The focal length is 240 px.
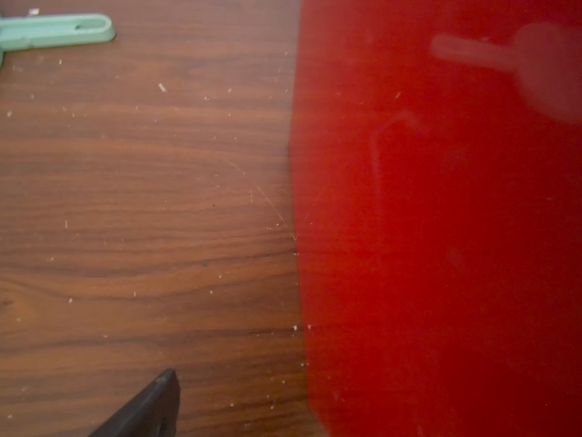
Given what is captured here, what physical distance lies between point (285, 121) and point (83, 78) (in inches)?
6.32

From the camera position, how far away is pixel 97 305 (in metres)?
0.136

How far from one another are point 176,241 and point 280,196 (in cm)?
7.4

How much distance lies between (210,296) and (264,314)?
0.110 feet

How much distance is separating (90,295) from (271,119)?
16.6 cm

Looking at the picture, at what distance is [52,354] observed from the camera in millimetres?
125

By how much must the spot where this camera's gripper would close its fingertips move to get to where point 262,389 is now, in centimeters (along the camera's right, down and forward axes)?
(-1.7, 3.2, 3.6)

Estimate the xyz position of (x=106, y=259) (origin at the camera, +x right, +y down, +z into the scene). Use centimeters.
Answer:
(-11.0, 2.3, 14.6)

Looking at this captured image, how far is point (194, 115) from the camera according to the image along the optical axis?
0.647ft

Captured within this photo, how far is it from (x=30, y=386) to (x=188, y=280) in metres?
0.083

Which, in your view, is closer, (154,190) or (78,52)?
(154,190)

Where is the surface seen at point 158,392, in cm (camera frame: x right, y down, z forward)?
(-4.3, 5.3, 7.8)

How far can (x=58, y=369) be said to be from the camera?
12.2cm

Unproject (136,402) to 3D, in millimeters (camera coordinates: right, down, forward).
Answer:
(-47, 53, 73)

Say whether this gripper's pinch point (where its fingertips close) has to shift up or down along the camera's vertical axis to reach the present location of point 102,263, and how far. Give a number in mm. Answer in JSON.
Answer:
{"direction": "up", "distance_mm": 29}

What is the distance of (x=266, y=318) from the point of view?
143 millimetres

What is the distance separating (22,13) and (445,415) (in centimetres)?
36.8

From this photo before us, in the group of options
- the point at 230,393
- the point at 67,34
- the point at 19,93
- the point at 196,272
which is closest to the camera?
the point at 230,393

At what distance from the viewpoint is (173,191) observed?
16.9 centimetres

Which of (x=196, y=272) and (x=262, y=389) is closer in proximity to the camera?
(x=262, y=389)

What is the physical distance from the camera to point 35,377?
12.0 cm

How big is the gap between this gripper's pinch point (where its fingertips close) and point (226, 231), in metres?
0.094

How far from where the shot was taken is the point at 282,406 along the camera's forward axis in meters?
0.127

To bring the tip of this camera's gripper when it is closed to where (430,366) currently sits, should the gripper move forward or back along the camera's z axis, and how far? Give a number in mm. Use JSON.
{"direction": "back", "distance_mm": 36}

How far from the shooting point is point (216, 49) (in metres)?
0.231

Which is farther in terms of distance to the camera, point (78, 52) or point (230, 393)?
point (78, 52)

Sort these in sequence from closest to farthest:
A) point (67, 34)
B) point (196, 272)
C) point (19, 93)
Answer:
point (196, 272)
point (19, 93)
point (67, 34)
